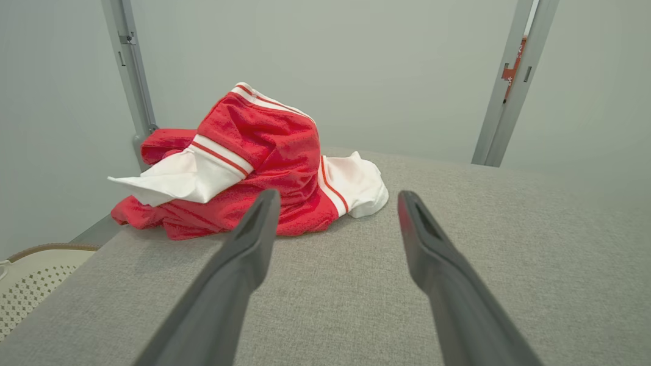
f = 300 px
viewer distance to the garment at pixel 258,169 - 30.6 cm.
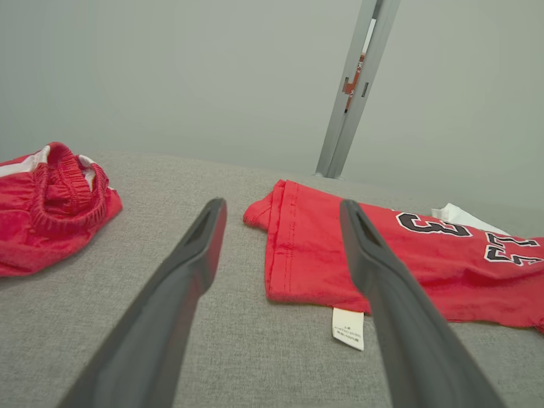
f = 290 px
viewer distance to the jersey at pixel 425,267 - 27.6 cm.
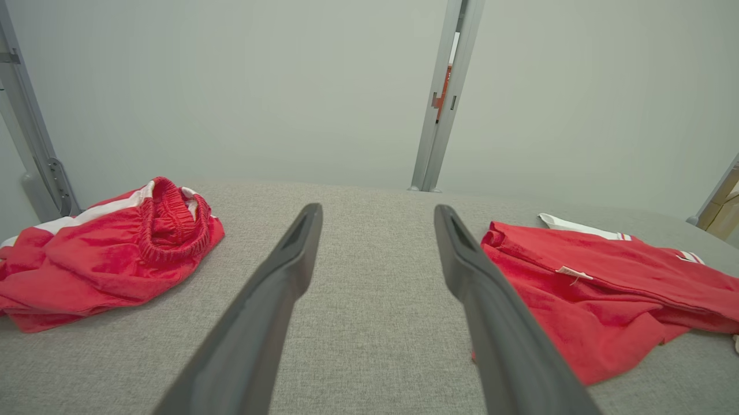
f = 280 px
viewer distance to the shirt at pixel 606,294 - 27.2 cm.
